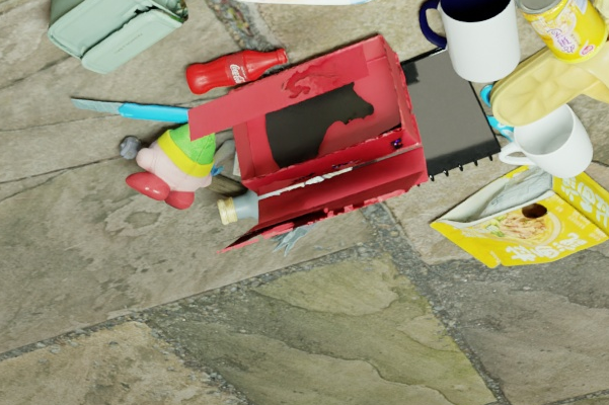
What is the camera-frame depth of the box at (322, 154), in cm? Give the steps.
Opposite edges: (194, 138), (402, 69)
Physical size across the line of sight ≈ 24.3 cm
Apparent size = √((402 − 194)² + (138 − 69)²) = 219 px
Focal length ≈ 930 px
Distance = focal length × physical size ÷ apparent size = 930 × 24.3 ÷ 219 = 103.2 cm
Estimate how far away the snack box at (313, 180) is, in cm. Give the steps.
Opposite edges: (232, 155), (352, 169)
Physical size across the line of sight ≈ 15.4 cm
Apparent size = √((352 − 232)² + (169 − 155)²) = 121 px
Distance = focal length × physical size ÷ apparent size = 930 × 15.4 ÷ 121 = 118.4 cm
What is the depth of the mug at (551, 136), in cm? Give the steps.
Opposite edges: (499, 154), (592, 154)
Physical size across the line of sight ≈ 12.2 cm
Apparent size = 592 − 499 = 93 px
Distance = focal length × physical size ÷ apparent size = 930 × 12.2 ÷ 93 = 122.0 cm
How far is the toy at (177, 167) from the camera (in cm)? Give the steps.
Opposite edges: (121, 149), (217, 149)
Physical size across the line of sight ≈ 12.0 cm
Apparent size = 217 − 121 = 96 px
Distance = focal length × physical size ÷ apparent size = 930 × 12.0 ÷ 96 = 116.2 cm
